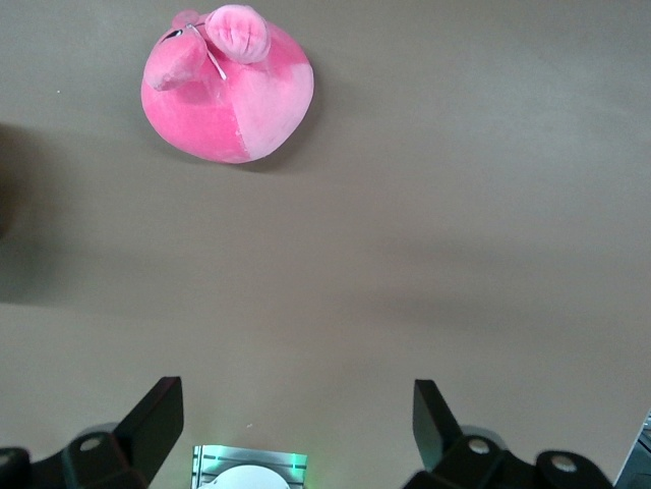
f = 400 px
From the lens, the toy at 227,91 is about 37.2 cm away.
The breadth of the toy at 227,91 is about 16.6 cm.
